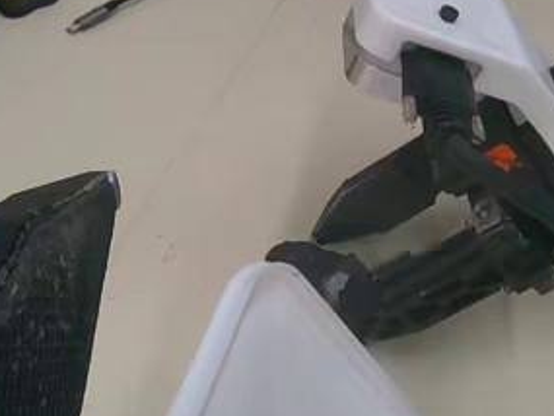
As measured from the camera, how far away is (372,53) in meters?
0.20

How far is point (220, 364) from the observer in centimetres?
16.6

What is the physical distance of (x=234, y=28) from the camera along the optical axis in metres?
0.45

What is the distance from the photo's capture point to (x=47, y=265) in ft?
0.26

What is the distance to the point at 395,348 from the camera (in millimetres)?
273

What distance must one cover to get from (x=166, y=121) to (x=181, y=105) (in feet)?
0.05

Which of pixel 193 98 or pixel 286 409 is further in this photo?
pixel 193 98

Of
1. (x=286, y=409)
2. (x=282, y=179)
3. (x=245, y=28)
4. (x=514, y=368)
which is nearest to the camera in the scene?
(x=286, y=409)

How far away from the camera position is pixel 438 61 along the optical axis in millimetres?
201

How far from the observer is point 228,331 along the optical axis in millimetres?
171

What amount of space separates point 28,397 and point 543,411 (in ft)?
0.70

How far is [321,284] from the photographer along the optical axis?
0.853 feet

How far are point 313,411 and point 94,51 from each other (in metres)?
0.31

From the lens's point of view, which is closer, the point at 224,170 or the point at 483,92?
the point at 483,92

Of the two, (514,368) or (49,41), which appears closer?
(514,368)

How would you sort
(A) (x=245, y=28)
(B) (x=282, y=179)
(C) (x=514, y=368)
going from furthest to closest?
1. (A) (x=245, y=28)
2. (B) (x=282, y=179)
3. (C) (x=514, y=368)

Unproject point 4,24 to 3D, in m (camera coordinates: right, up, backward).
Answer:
(-0.169, 0.115, -0.475)

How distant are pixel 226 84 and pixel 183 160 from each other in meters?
0.06

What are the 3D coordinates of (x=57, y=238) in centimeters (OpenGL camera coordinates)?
(-2.3, -0.3, -8.3)

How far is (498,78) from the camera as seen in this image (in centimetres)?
20.6

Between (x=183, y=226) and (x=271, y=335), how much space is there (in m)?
0.15

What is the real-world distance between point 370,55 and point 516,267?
0.08 meters

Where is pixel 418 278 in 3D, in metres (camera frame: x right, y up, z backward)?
(0.046, -0.022, -0.248)
